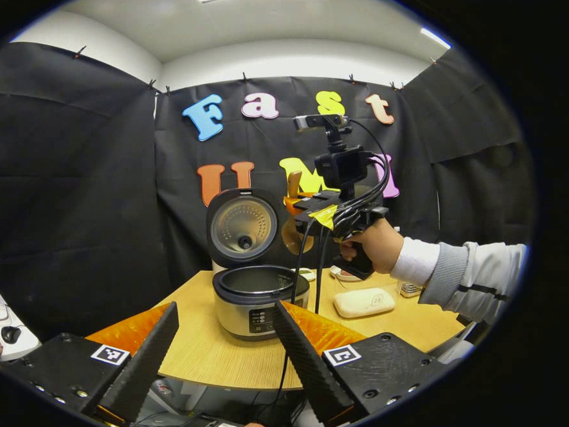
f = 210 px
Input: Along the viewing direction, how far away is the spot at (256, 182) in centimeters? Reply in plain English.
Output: The image puts the spot at (256, 182) at a depth of 107.6 centimeters.
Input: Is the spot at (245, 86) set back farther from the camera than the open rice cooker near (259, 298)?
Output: Yes
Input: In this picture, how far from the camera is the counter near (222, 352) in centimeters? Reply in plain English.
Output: In camera coordinates, the counter near (222, 352) has a depth of 32.8 centimeters.
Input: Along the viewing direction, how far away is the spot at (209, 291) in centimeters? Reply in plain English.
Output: Measured from the camera, the spot at (209, 291) is 68.6 centimeters away.
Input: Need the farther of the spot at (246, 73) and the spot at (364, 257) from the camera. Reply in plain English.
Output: In this photo, of the spot at (246, 73) and the spot at (364, 257), the more distant one is the spot at (246, 73).
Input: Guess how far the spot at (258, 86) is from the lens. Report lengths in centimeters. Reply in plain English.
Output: In camera coordinates, the spot at (258, 86) has a depth of 107.9 centimeters.
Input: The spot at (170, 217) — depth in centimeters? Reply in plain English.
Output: The camera is separated from the spot at (170, 217) by 99.9 centimeters.
